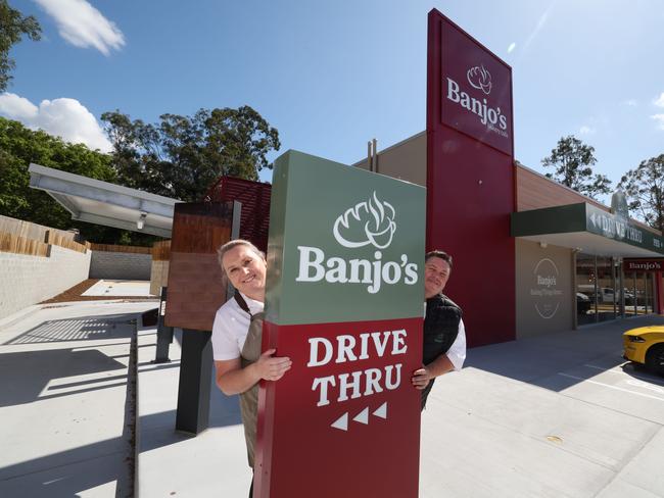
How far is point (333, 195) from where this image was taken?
1328 mm

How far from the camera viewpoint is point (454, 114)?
7738 millimetres

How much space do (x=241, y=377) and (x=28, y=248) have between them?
12942 millimetres

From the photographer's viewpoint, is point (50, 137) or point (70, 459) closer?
point (70, 459)

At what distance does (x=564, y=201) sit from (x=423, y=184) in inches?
250

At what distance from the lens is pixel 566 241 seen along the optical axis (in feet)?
30.8

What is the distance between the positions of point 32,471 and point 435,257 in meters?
3.59

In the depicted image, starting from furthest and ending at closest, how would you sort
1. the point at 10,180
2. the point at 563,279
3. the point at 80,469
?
1. the point at 10,180
2. the point at 563,279
3. the point at 80,469

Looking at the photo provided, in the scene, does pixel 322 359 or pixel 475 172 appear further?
pixel 475 172

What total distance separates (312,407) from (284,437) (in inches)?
5.4

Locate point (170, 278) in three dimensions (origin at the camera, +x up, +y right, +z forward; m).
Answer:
(-0.29, -1.59, 3.26)

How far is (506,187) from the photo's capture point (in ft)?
29.2

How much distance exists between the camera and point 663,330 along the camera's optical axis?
5.70 m

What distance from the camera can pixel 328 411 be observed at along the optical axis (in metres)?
1.30

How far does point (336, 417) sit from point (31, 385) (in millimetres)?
5390

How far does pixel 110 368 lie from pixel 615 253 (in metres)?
16.5

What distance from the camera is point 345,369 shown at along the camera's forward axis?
53.1 inches

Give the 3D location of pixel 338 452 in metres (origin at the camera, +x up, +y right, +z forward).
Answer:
(-0.81, 0.03, 1.32)

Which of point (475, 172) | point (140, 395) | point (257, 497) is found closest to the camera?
point (257, 497)

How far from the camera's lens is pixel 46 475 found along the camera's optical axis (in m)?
2.66

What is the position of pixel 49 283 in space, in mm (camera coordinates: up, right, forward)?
(-1382, -11408, 13422)

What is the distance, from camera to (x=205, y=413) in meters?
3.20
